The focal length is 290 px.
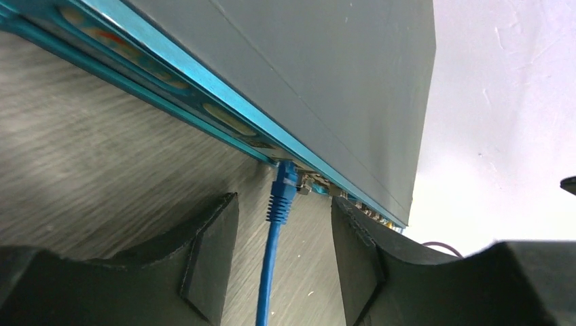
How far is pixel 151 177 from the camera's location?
11.3cm

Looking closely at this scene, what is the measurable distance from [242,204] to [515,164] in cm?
61.8

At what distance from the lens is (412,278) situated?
5.2cm

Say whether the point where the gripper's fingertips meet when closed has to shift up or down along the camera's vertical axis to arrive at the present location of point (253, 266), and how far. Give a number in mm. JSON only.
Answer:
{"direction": "down", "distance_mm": 43}

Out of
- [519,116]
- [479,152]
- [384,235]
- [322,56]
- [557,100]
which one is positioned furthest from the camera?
[479,152]

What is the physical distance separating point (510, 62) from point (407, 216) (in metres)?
0.337

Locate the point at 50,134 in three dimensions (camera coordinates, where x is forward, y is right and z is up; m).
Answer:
(0.084, -0.068, 0.009)

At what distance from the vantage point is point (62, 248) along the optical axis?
89 millimetres

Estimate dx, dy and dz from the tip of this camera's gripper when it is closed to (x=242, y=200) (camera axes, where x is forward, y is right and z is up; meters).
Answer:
(0.011, -0.022, -0.001)

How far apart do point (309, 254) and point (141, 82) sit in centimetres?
19.1

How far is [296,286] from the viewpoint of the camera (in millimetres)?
228

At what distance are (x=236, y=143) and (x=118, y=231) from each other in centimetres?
6.3

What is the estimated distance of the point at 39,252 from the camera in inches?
1.38

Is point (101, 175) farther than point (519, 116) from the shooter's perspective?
No

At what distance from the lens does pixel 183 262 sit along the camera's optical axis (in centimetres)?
7.3

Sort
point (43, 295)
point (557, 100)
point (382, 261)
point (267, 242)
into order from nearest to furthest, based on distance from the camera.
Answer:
point (43, 295), point (382, 261), point (267, 242), point (557, 100)

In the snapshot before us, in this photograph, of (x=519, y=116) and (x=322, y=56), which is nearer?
(x=322, y=56)

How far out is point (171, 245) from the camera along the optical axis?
81 mm

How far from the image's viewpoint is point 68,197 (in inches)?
3.52

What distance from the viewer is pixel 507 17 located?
1.519ft

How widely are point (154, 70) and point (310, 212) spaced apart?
0.183m

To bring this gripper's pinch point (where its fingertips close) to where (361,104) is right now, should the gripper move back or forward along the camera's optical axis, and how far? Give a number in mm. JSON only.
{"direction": "forward", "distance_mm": 29}

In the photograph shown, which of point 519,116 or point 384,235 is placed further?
point 519,116

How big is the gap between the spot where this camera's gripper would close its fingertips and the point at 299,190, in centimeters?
3.1

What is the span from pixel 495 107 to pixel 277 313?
549 mm

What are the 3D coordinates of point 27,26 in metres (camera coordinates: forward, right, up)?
(0.073, -0.065, 0.035)

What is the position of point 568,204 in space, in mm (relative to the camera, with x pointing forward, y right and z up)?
(554, 536, -75)
